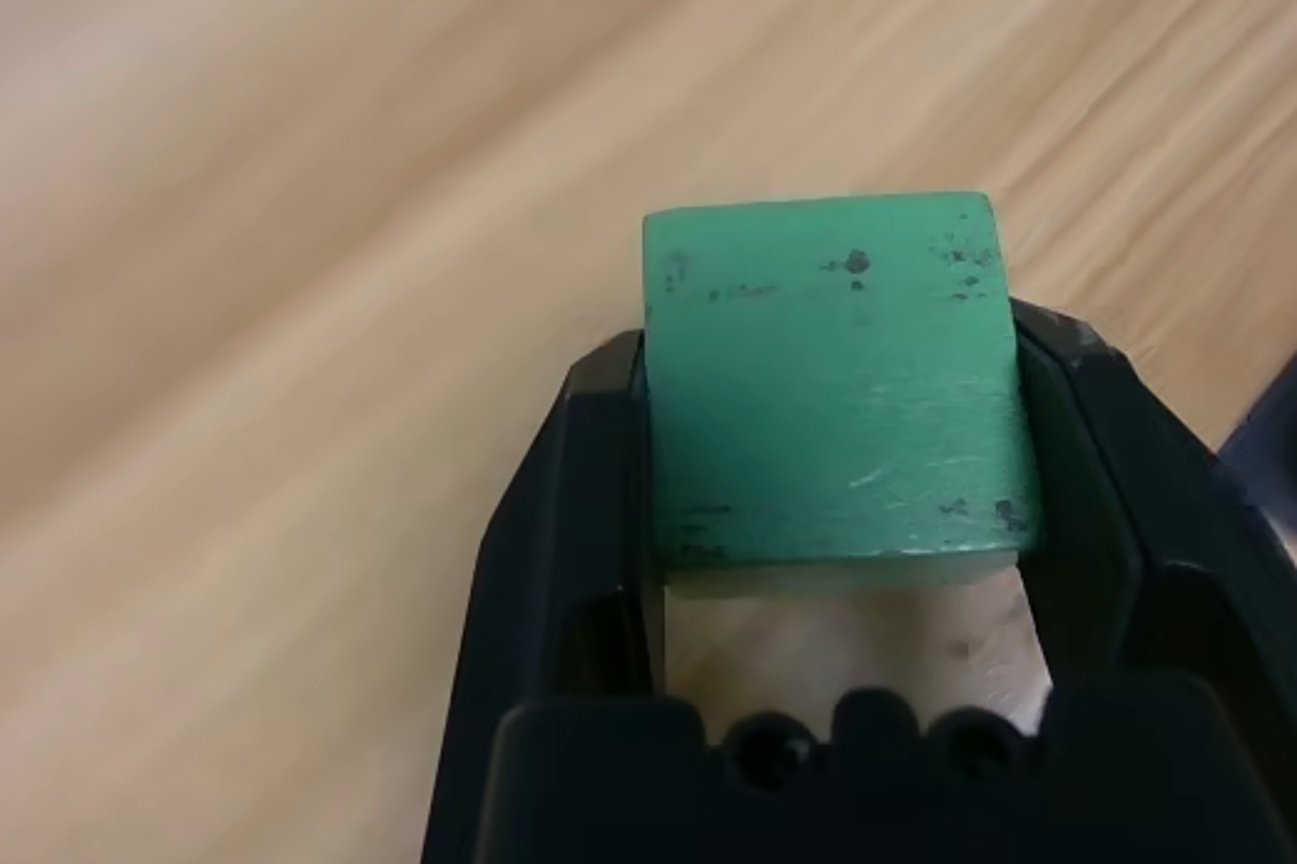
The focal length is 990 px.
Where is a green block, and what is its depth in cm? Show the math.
Pixel: (835, 377)
Endpoints: (824, 197), (849, 560)
Size in pixels = √((849 - 824)² + (560 - 197)²) = 364 px
True size ≈ 4.3 cm
Depth = focal length × true size / size in pixels = 990 × 4.3 / 364 = 11.7 cm
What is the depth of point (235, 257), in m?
0.195
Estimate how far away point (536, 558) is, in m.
0.089
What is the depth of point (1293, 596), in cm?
7.8
